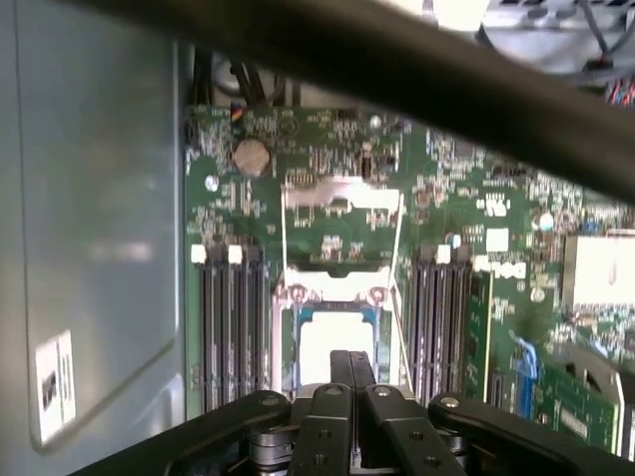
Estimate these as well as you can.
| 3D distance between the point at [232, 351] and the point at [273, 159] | 117 mm |
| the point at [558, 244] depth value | 234 mm |
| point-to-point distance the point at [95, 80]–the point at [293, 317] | 155 mm |
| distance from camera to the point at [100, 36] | 136 mm |
